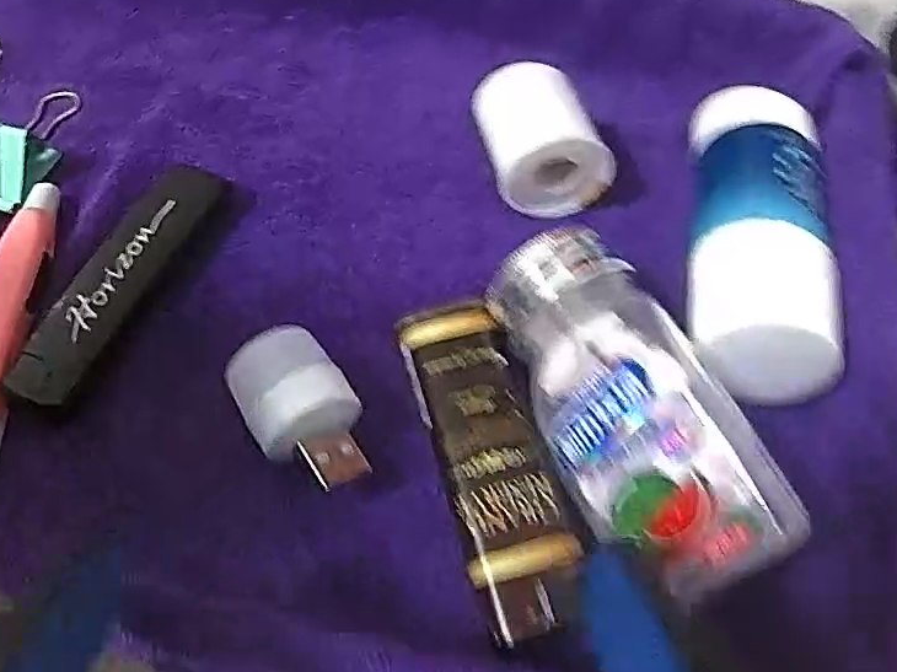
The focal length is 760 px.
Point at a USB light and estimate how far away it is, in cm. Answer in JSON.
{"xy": [293, 403], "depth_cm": 15.0}
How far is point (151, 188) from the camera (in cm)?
19.8
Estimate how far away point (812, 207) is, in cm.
14.9
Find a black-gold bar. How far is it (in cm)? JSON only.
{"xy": [493, 472], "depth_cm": 15.0}
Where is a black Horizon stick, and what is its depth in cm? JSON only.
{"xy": [122, 286], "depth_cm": 18.2}
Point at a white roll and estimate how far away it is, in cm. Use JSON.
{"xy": [541, 140], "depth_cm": 17.3}
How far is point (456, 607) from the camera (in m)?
0.146
